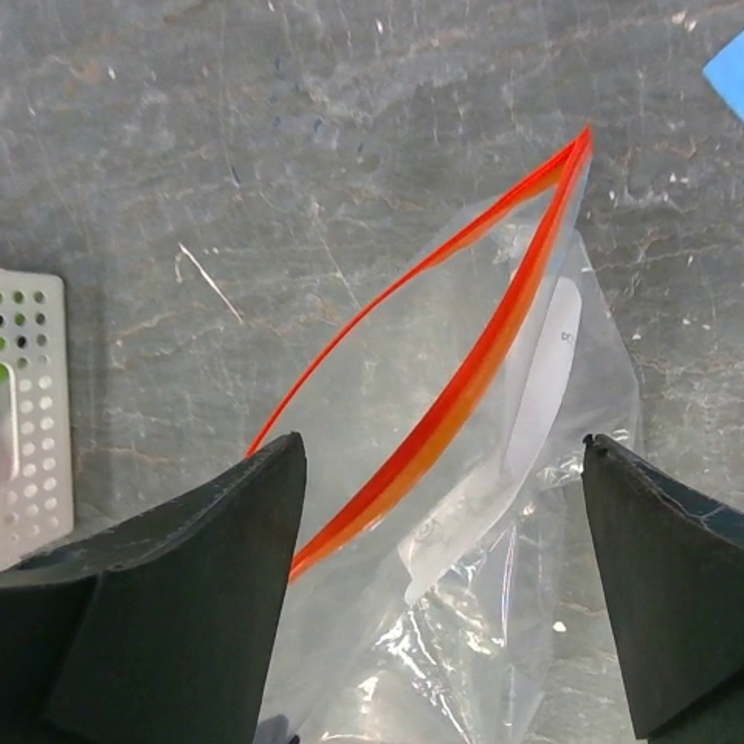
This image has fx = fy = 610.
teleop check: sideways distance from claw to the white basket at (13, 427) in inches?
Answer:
left 11.2
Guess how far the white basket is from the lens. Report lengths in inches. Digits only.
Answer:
15.4
